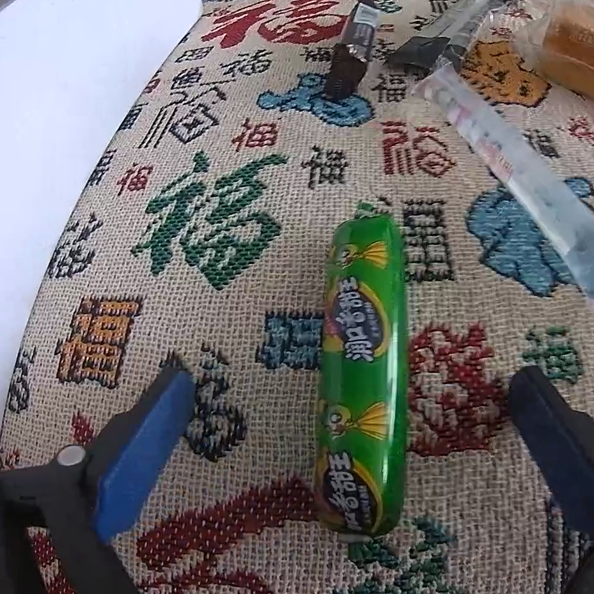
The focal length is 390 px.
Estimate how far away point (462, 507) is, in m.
0.091
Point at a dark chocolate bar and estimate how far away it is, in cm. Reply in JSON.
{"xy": [354, 44], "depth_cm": 18.8}
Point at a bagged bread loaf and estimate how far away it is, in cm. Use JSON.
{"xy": [591, 53], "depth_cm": 17.2}
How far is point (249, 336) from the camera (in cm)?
12.1
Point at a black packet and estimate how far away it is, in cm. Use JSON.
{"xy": [448, 29], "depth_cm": 21.9}
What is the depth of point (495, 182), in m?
0.159
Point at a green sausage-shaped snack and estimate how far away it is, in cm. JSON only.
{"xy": [361, 373], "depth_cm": 9.3}
